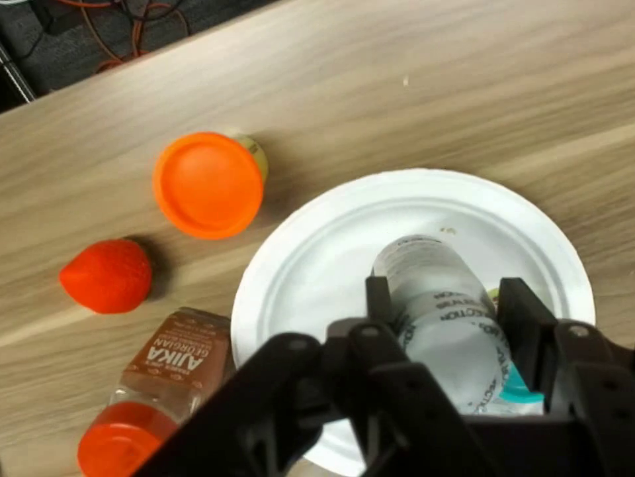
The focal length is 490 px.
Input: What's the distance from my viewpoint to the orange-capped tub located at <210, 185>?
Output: Somewhere near 23.7 centimetres.
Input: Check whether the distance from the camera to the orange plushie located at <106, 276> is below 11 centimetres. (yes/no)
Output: No.
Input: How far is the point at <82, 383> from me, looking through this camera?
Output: Approximately 35.0 centimetres.
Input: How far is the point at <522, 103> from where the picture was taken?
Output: Around 25.6 centimetres.
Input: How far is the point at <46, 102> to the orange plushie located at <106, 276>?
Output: 10.5 centimetres or so.
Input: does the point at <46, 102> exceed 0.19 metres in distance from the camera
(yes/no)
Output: Yes.
